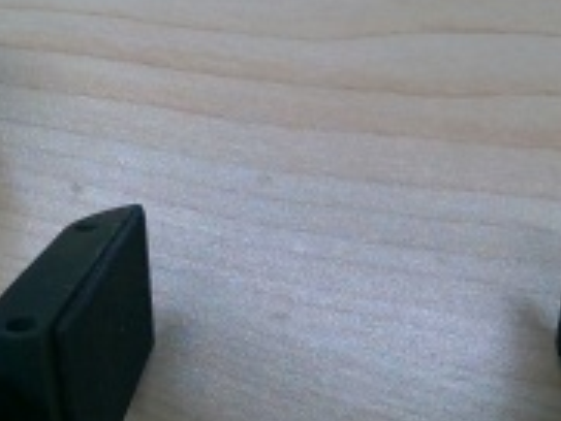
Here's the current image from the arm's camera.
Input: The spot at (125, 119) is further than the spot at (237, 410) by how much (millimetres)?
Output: 28
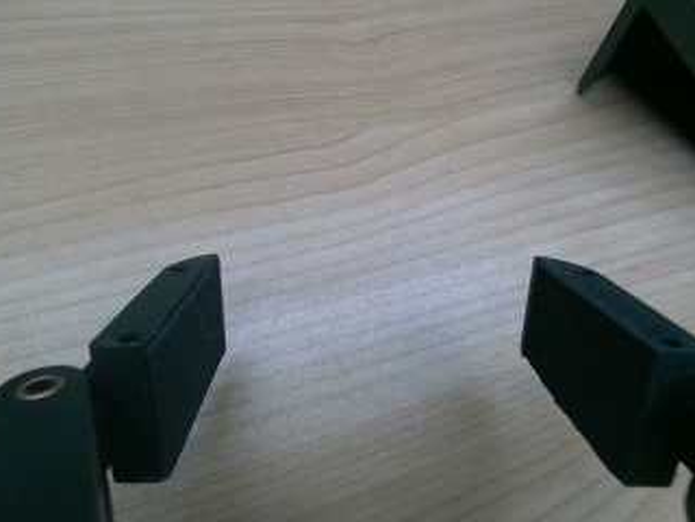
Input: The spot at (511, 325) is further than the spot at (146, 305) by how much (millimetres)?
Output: 57
